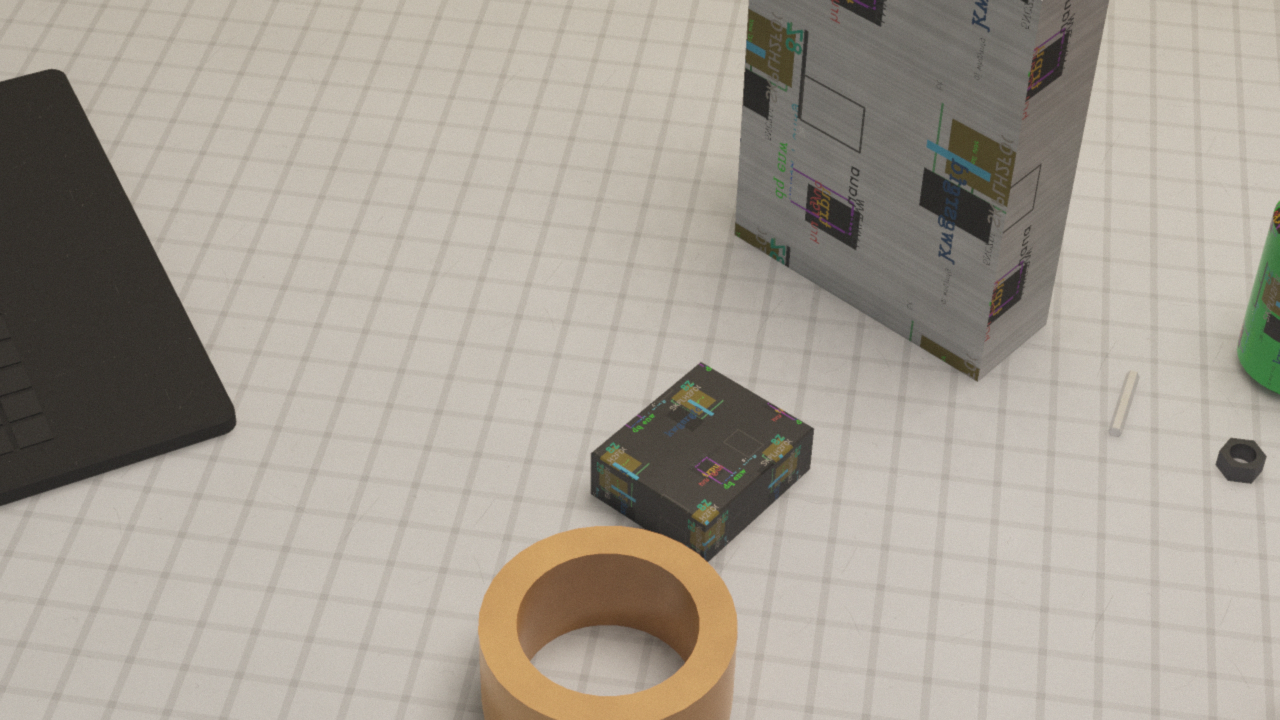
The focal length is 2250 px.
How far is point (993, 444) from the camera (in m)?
1.077
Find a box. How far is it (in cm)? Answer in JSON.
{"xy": [701, 461], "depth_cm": 102.5}
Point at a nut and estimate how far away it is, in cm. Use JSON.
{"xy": [1244, 453], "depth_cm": 106.9}
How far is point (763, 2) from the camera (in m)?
1.073
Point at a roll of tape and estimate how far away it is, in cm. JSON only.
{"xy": [607, 594], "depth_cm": 97.8}
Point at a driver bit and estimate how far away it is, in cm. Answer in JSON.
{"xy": [1124, 403], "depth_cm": 109.0}
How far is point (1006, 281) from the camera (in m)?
1.071
